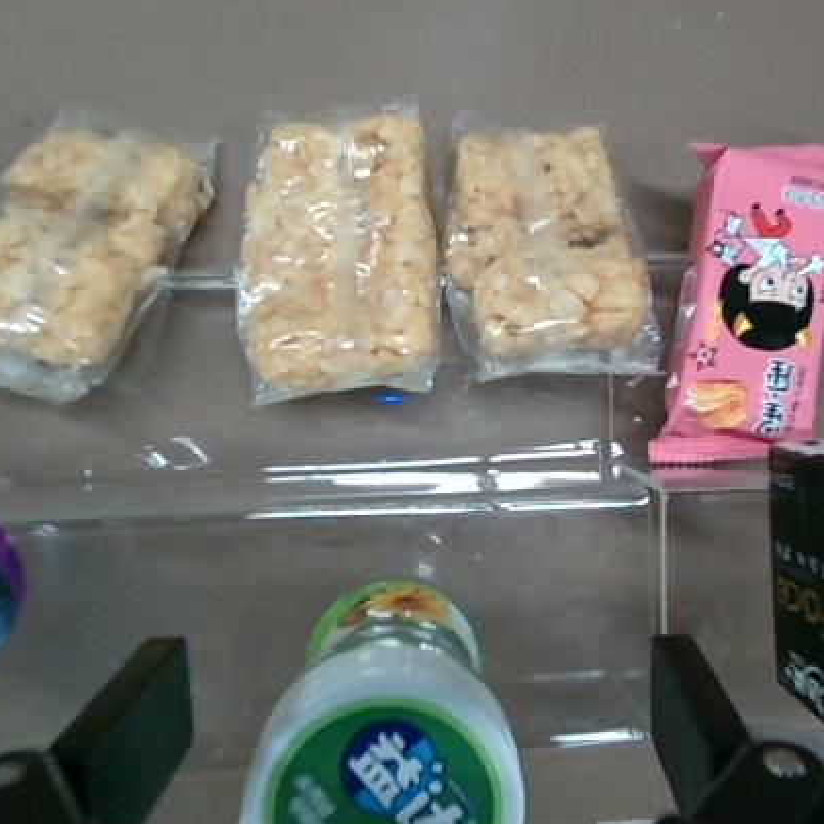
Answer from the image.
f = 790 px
Reaching the green gum near (385, 755) means the fingers travel 1 cm to the left, 2 cm down and 1 cm back.
